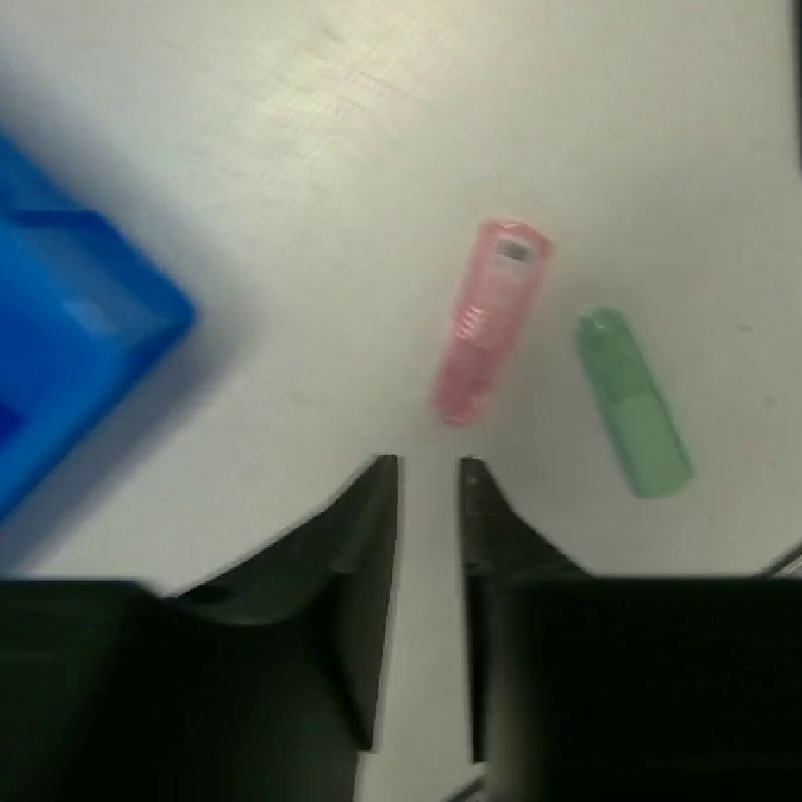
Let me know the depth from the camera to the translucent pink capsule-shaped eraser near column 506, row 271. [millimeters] 267 mm
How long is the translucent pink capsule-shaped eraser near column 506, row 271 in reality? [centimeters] 8.4 cm
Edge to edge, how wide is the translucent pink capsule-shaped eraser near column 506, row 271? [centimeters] 2.8 cm
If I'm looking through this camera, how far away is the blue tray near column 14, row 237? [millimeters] 185 mm
